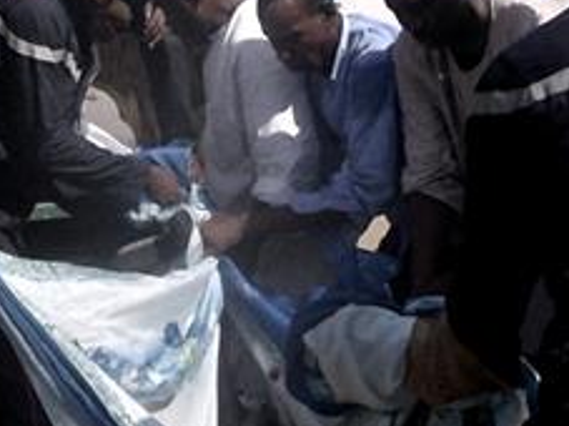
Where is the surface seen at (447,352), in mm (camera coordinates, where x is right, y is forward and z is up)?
(274, 2840, -234)

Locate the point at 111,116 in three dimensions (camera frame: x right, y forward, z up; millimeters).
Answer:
(-571, 5511, 318)

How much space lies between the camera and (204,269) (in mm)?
4710

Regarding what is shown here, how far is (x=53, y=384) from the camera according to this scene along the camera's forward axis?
4262 millimetres

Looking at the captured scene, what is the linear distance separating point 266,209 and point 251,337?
376 mm

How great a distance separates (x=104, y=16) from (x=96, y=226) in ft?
2.09

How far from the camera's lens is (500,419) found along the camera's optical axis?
120 inches

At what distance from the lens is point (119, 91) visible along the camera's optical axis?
5988 millimetres

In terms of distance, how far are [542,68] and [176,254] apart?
2428mm

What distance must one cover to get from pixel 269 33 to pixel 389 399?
5.31 feet

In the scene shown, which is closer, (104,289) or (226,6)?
(104,289)

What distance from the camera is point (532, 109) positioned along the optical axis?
2.58 m

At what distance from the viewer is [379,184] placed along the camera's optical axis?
4.73 metres

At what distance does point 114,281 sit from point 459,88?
1.08 metres

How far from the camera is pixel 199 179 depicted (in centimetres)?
522

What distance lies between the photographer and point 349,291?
3.79 m

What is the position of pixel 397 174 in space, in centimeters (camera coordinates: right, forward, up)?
(32, 475, 11)

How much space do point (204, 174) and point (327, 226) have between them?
1.78ft

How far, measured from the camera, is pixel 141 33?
5.89 m
